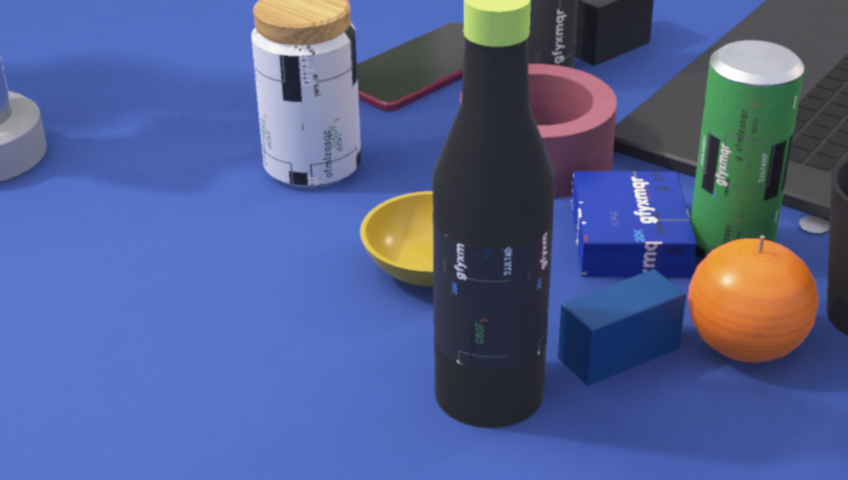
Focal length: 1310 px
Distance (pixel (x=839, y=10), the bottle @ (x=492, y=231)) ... 23.7 inches
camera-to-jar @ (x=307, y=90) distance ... 33.3 inches
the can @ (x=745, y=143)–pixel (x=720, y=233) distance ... 2.5 inches
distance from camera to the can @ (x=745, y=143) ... 29.7 inches
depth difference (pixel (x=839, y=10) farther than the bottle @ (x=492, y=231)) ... 18.7 inches
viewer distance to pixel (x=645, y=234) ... 31.3 inches
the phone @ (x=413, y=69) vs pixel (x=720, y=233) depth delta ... 9.1 inches
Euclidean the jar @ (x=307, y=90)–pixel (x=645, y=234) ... 9.3 inches
